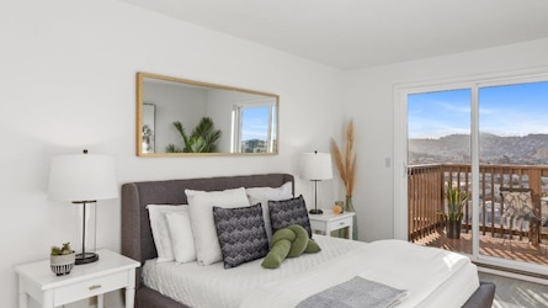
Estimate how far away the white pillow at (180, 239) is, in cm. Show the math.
Edges: (175, 210), (186, 262)
Real size ≈ 39.2 cm
Apparent size = √((186 - 175)² + (262 - 210)²) = 53 px
Focal length ≈ 380 px
Distance = focal length · real size / apparent size = 380 · 39.2 / 53 = 281.1 cm
